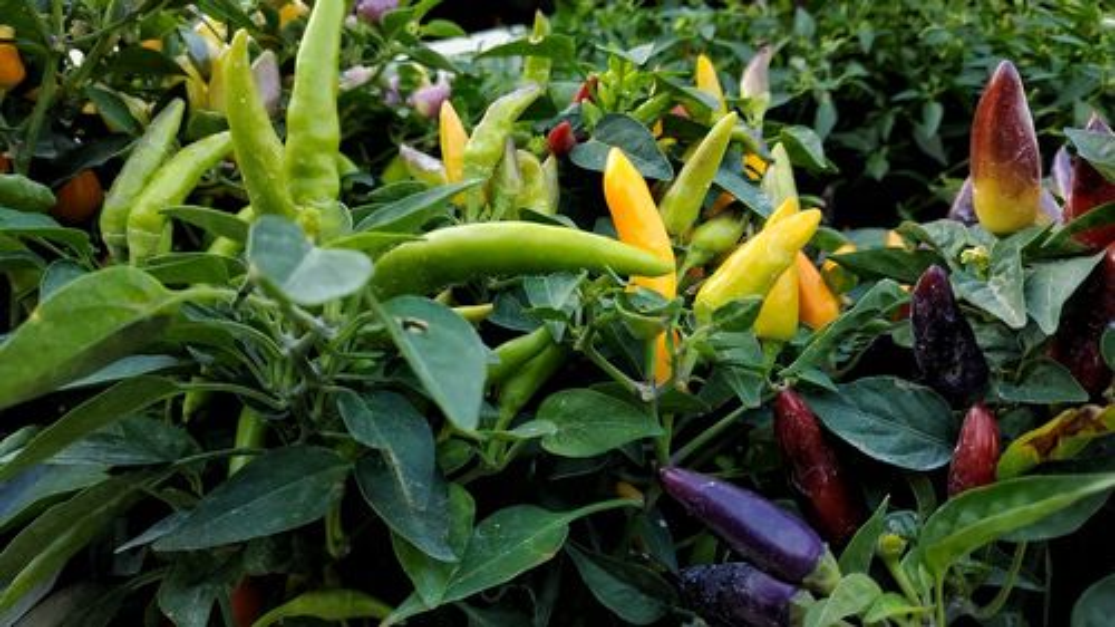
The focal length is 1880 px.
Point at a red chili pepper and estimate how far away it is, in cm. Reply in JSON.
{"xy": [815, 467], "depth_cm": 45.5}
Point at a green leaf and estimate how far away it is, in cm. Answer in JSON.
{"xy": [264, 498], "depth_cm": 41.8}
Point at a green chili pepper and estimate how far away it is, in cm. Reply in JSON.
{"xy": [505, 255], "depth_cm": 40.9}
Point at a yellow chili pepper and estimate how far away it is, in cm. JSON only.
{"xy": [641, 235], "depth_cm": 46.6}
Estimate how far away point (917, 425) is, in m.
0.457
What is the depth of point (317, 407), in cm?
42.5
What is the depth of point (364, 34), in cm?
57.2
